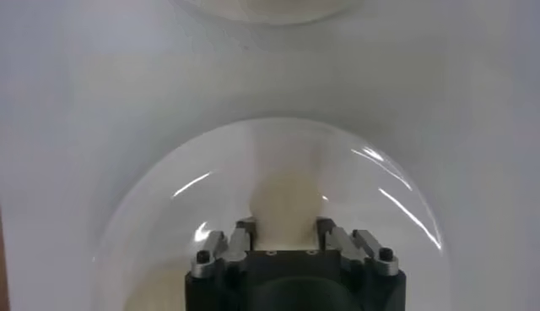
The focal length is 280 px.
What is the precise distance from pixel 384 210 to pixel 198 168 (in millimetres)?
165

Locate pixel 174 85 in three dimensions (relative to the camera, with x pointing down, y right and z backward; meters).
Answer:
(-0.063, -0.085, -0.241)

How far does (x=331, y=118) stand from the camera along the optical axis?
250 millimetres

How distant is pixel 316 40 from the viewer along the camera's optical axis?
247 millimetres

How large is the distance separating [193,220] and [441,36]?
27.7 centimetres

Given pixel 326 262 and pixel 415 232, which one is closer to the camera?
pixel 326 262

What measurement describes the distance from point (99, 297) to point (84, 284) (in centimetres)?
2.8

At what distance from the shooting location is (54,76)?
235 millimetres

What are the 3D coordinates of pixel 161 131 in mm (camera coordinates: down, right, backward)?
(-24, -97, -242)

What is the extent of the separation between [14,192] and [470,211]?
0.407 meters

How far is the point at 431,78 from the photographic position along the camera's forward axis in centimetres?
25.5

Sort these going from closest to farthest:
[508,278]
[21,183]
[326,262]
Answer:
1. [326,262]
2. [21,183]
3. [508,278]

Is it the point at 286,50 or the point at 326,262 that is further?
the point at 286,50

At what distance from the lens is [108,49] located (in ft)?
0.777

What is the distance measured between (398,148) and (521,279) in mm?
176

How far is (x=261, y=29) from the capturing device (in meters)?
0.244

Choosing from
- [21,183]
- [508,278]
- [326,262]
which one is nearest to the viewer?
[326,262]

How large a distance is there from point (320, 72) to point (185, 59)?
0.118 metres

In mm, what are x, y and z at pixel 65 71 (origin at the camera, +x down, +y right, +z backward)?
(-74, -177, -236)

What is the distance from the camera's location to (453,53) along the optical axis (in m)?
0.255

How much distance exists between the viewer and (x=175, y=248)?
24.0 centimetres

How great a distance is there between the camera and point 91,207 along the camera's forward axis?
0.791ft
